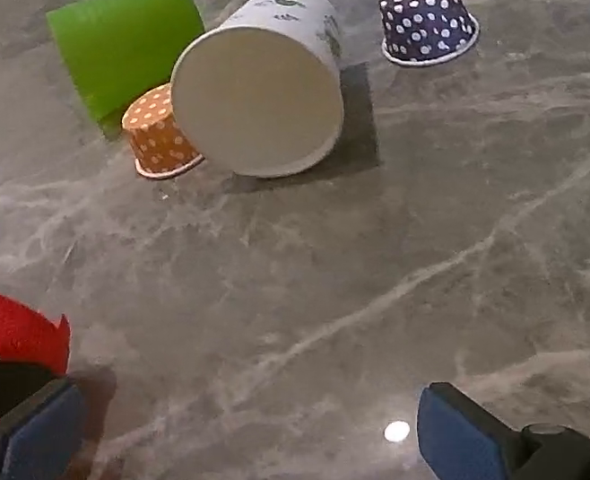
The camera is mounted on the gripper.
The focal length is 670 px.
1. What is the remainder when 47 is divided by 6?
The remainder is 5.
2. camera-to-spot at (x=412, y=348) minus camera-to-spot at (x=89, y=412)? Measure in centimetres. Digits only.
-3.0
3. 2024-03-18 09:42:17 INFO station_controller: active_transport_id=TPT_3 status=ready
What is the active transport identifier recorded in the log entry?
The active transport identifier is TPT_3.
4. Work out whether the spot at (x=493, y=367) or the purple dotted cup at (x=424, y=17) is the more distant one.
purple dotted cup at (x=424, y=17)
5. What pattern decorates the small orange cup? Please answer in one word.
Dots
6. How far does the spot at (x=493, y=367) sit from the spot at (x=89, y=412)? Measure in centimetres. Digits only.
14.0
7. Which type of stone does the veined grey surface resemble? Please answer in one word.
Marble
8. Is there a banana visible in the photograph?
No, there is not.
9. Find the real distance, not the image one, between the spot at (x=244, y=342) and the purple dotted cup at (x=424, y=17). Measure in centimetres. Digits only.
16.3
